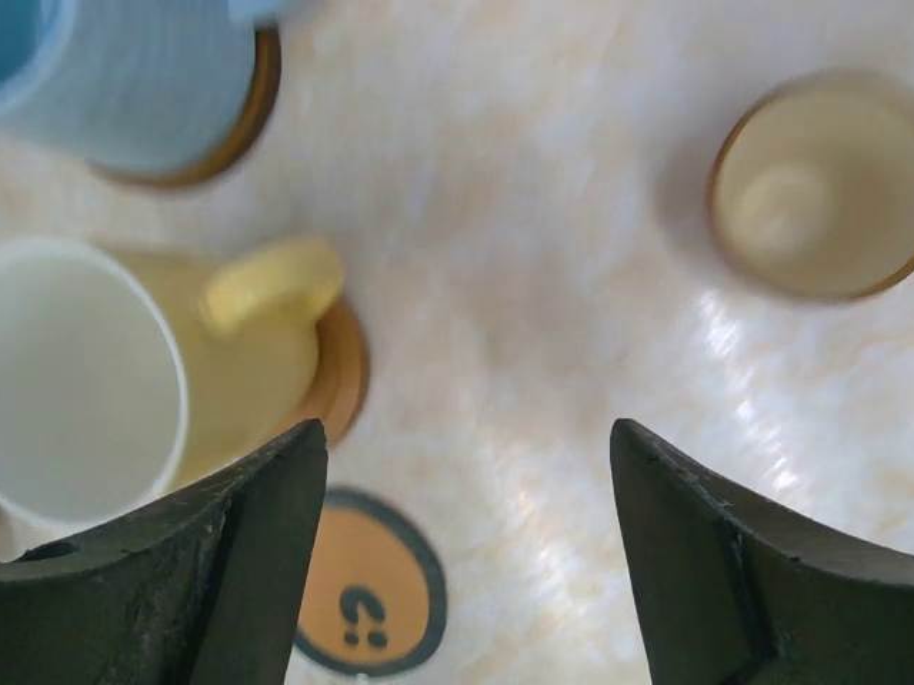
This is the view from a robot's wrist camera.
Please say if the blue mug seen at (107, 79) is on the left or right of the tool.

left

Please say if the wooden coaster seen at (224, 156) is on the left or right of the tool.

left

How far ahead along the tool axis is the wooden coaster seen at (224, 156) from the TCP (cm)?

14.9 centimeters

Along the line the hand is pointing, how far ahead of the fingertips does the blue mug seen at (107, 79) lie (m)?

0.111 meters

